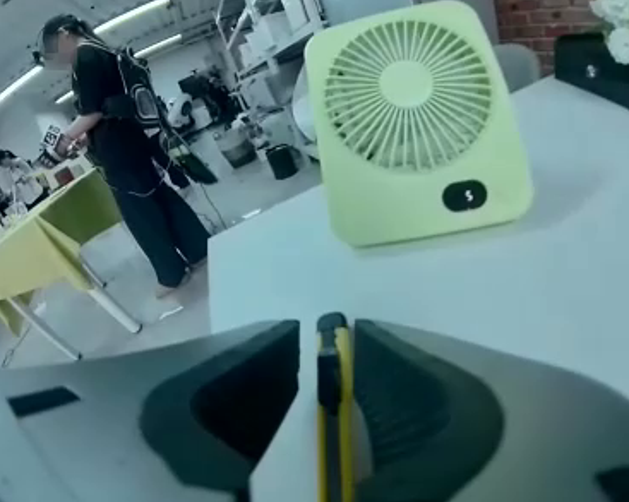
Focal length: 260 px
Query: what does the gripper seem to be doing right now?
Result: holding a slim yellow and black tool
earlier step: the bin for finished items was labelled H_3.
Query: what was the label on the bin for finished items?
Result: the bin for finished items was labelled H_3.
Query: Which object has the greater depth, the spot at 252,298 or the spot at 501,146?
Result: The spot at 252,298 is the more distant one.
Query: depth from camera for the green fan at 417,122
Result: Depth: 14.0 cm.
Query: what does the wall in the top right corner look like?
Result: reddish-brown brick pattern
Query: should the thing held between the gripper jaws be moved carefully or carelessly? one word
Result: carefully
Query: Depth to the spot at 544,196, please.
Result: 14.2 cm.
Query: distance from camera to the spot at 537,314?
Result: Approximately 9.9 cm.
